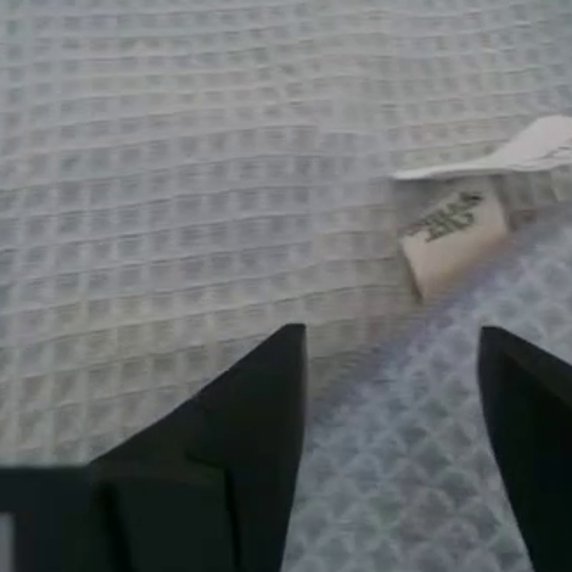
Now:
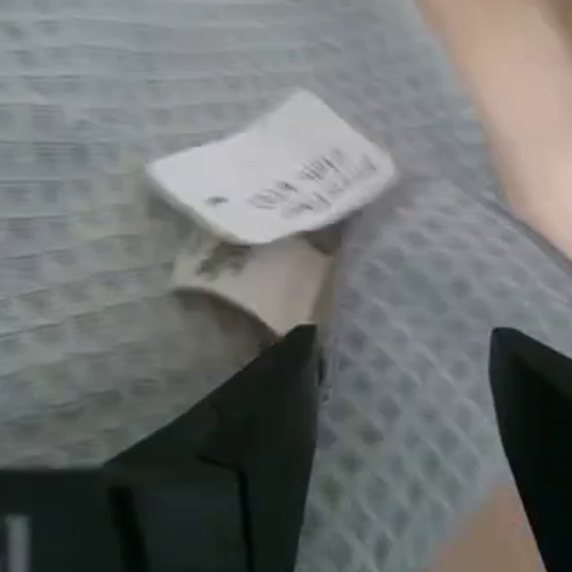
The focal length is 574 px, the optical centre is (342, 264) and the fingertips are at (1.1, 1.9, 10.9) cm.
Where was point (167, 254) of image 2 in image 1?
[387, 250]
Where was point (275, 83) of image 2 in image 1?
[497, 102]
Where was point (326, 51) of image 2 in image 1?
[550, 72]
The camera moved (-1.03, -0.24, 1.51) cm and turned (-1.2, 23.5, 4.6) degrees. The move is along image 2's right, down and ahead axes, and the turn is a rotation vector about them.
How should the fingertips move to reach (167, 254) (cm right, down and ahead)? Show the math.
In image 1: (387, 250)
Lens distortion: small
With the camera's turn undone = (387, 250) rotated by (1.2, -23.5, -4.6) degrees = (142, 243)
Shift in x = 142 - 167 = -25 px
Pixels from centre = 142 - 342 = -200 px
Depth = (focal length * move right - pixels from centre * move ahead) / shift = (574 * (-1.03) - (-200) * 1.51) / (-25) = (-591.22 - (-302)) / (-25) = -289.22 / (-25) = 11.6 cm
Right of the camera = (x - centre x) * depth / focal length = (167 - 342) * 11.6 / 574 = -3.5 cm
Down from the camera = (y - centre y) * depth / focal length = (254 - 264) * 11.6 / 574 = -0.2 cm
From the fingertips = (right, down, depth) - fingertips = (-3.5, -0.2, 11.6) - (1.1, 1.9, 10.9) = (-4.6, -2.1, 0.7) cm
Would closing now pinch that exact spot? maybe
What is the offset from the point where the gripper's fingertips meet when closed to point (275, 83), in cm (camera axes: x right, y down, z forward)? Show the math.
In image 1: (497, 102)
Lens distortion: small
With the camera's turn undone = (497, 102) rotated by (1.2, -23.5, -4.6) degrees = (244, 90)
Shift in x = 244 - 275 = -31 px
Pixels from centre = 244 - 342 = -98 px
Depth = (focal length * move right - pixels from centre * move ahead) / shift = (574 * (-1.03) - (-98) * 1.51) / (-31) = (-591.22 - (-147.98)) / (-31) = -443.24 / (-31) = 14.3 cm
Right of the camera = (x - centre x) * depth / focal length = (275 - 342) * 14.3 / 574 = -1.7 cm
Down from the camera = (y - centre y) * depth / focal length = (83 - 264) * 14.3 / 574 = -4.5 cm
From the fingertips = (right, down, depth) - fingertips = (-1.7, -4.5, 14.3) - (1.1, 1.9, 10.9) = (-2.8, -6.4, 3.4) cm
Would closing now pinch that exact spot? no
